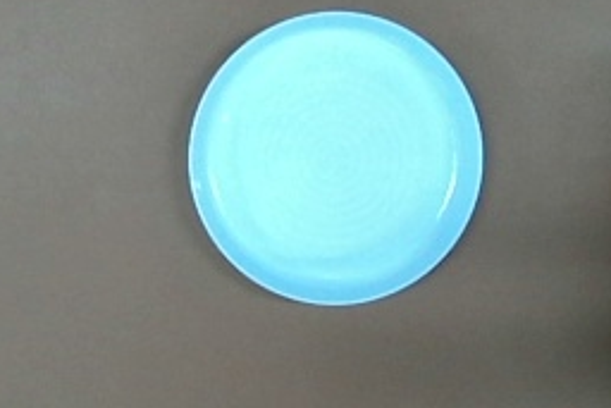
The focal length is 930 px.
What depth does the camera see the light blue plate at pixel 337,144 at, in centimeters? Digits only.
59.9
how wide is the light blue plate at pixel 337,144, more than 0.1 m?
Yes
